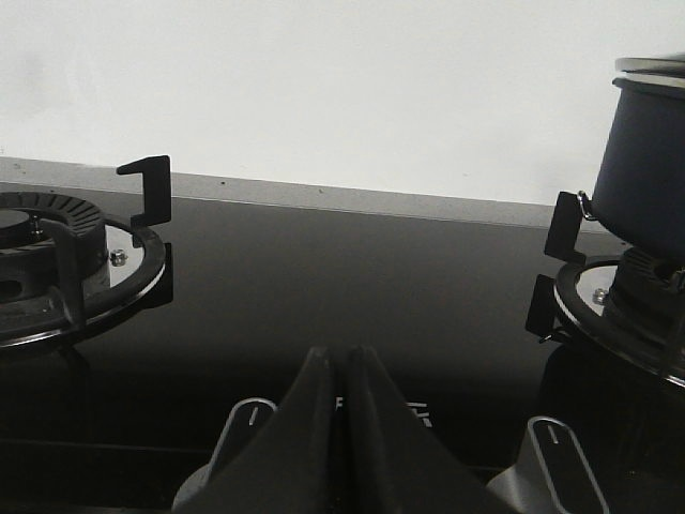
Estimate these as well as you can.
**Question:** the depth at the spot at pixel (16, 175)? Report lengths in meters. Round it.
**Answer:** 0.50

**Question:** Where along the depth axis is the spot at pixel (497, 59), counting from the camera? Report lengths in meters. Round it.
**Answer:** 0.53

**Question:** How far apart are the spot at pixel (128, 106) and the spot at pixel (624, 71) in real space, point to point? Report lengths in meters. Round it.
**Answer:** 0.44

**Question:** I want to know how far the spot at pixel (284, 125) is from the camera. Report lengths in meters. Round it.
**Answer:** 0.54

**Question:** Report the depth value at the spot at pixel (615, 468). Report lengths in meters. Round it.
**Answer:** 0.22

